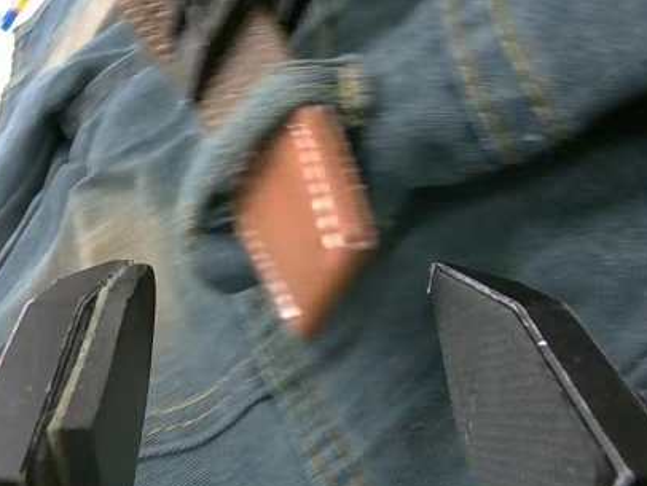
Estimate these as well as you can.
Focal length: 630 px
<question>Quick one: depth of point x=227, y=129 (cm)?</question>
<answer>Looks like 11.8 cm.</answer>
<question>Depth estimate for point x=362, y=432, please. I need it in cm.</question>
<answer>Looks like 12.9 cm.</answer>
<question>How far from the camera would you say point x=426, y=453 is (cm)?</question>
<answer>It's about 11.7 cm away.</answer>
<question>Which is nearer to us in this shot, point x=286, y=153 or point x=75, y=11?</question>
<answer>It's point x=286, y=153.</answer>
